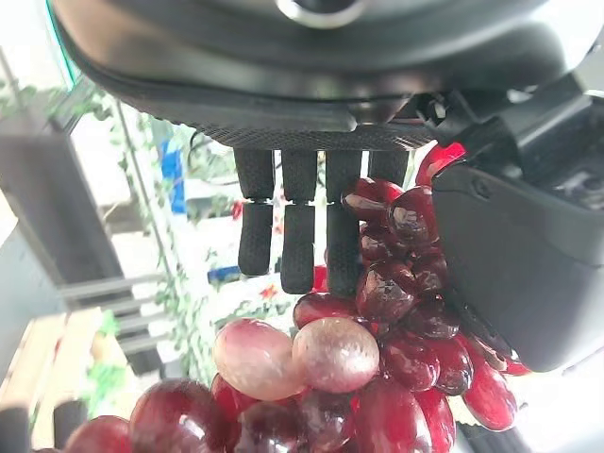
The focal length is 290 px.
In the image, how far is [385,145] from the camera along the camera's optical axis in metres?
0.102

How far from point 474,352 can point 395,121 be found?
82 millimetres

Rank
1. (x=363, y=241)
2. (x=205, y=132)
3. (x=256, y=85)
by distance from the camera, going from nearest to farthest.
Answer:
(x=256, y=85) → (x=205, y=132) → (x=363, y=241)

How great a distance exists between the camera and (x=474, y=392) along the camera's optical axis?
0.341ft

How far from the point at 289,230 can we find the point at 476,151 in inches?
3.91

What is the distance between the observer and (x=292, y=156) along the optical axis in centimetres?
13.6

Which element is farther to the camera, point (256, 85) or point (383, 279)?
point (383, 279)

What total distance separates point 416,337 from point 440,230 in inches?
1.54

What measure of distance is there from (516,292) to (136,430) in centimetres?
11.2

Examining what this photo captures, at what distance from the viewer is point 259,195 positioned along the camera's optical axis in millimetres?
142

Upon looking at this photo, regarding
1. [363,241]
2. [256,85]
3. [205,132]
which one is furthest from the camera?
[363,241]

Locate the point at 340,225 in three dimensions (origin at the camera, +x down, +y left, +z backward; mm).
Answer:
(-5, -10, -130)

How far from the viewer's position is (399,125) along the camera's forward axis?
0.083m

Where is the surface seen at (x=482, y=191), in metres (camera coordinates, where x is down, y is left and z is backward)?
(-0.010, -0.036, -0.063)

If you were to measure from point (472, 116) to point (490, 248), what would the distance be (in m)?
0.030

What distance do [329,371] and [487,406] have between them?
2.47 inches

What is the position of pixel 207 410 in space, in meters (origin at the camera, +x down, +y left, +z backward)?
(0.053, 0.034, -0.088)

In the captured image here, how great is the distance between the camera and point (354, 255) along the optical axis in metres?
0.124

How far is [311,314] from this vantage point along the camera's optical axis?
11.1 centimetres

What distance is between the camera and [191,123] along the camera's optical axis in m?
0.061

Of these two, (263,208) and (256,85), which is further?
(263,208)

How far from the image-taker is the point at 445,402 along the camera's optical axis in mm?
108

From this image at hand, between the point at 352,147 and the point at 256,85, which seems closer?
the point at 256,85
